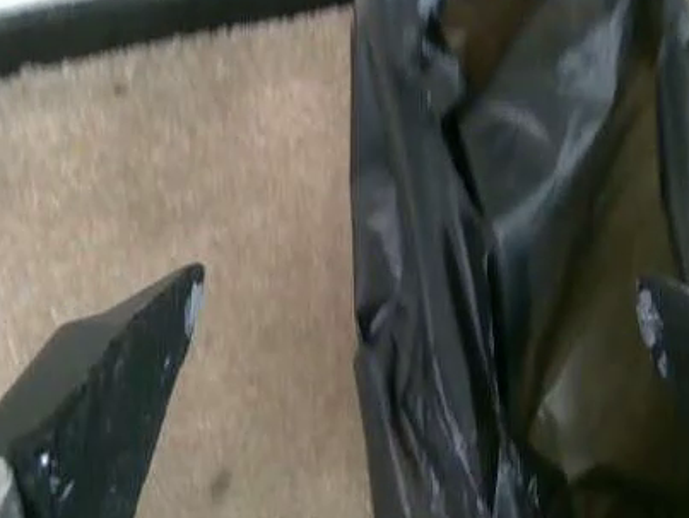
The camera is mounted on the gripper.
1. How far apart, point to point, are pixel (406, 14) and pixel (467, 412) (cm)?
11.5 centimeters.
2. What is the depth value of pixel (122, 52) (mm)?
526 millimeters.
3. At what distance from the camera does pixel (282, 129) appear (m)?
0.519 meters.
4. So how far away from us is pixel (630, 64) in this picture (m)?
0.178 meters.
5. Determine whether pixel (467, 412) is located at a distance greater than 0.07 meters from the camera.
Yes.
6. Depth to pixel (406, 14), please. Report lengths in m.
0.211 meters.
